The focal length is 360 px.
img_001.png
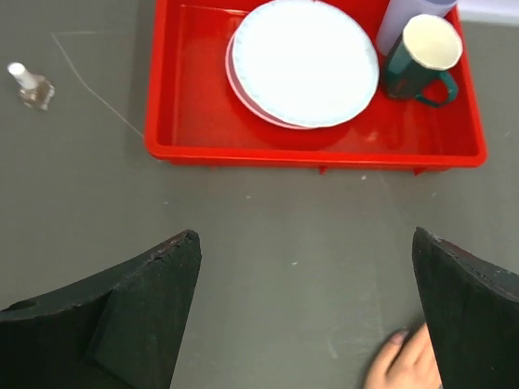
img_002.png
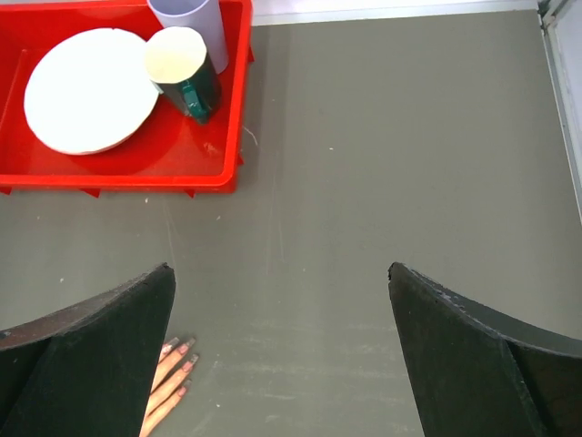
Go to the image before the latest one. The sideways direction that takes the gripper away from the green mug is left.
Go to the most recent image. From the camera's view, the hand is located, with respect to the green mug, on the right.
